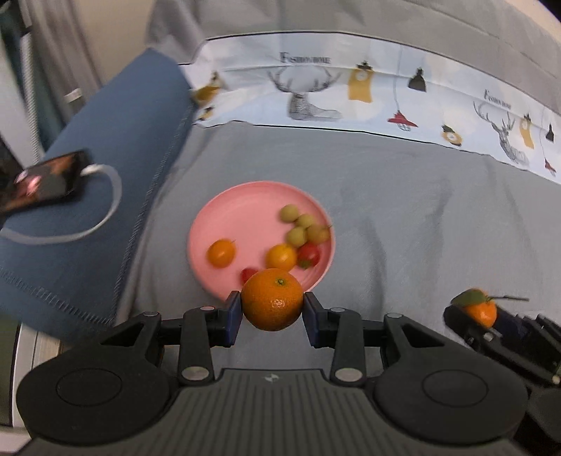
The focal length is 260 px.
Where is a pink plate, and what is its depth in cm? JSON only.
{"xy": [238, 214], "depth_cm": 39.1}
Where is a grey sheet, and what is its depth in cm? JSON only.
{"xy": [421, 228], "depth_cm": 37.7}
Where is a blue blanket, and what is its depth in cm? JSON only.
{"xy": [116, 147], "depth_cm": 31.0}
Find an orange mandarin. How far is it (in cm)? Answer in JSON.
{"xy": [272, 299], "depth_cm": 12.7}
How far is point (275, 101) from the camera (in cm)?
55.6
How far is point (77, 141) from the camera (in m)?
0.288
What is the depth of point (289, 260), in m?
0.327
